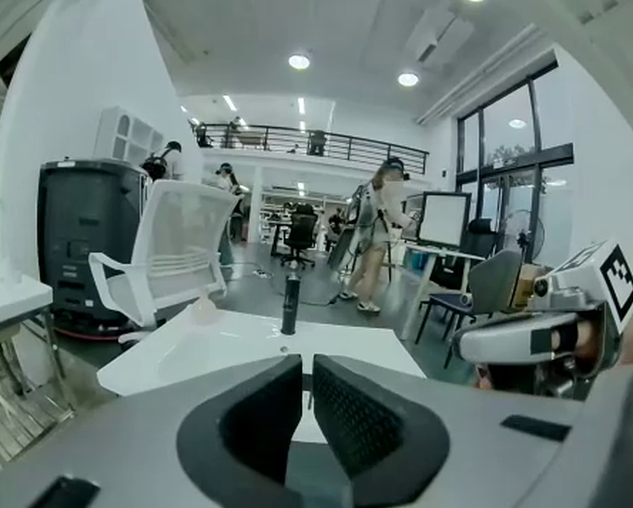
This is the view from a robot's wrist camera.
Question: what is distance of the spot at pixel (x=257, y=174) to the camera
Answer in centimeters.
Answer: About 585.1cm.

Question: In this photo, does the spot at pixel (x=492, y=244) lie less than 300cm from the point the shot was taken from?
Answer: yes

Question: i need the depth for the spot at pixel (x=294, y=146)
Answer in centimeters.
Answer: About 608.8cm.

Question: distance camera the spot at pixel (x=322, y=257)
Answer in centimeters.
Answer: Somewhere near 483.9cm.

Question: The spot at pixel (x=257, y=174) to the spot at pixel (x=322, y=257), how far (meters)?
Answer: 3.165m or so.

